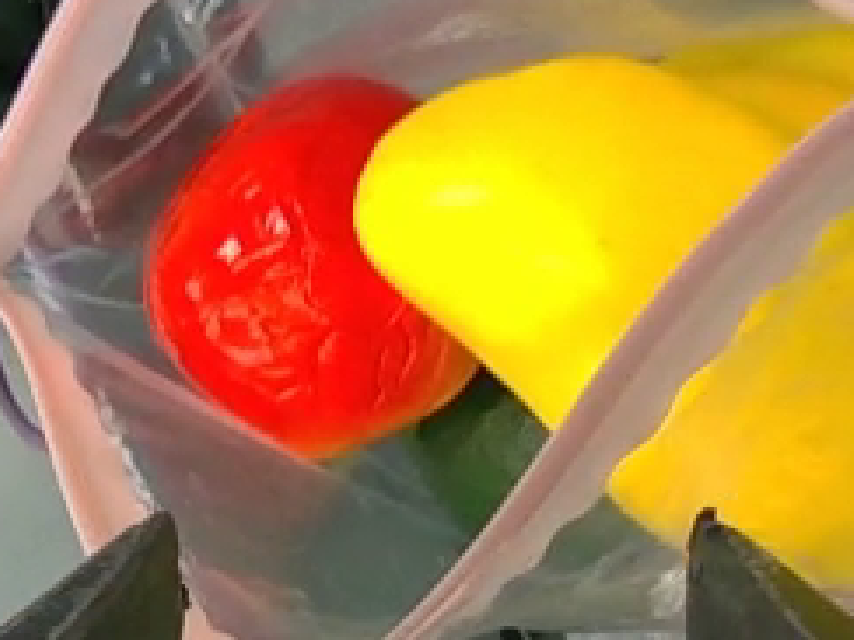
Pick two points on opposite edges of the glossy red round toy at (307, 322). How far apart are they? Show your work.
Physical span ≈ 6.6 cm
Edge pixels: (256, 106), (339, 453)
Span in pixels = √((339 − 256)² + (453 − 106)²) = 357 px
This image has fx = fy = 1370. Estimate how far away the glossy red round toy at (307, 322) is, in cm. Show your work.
Distance from the camera = focal length × physical span ÷ span in pixels = 1370 × 6.6 ÷ 357 = 25.3 cm
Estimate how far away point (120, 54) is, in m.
0.225
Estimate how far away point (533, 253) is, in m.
0.207
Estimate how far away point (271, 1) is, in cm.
22.6
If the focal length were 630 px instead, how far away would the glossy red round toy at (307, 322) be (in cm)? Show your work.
Distance from the camera = focal length × physical span ÷ span in pixels = 630 × 6.6 ÷ 357 = 11.6 cm
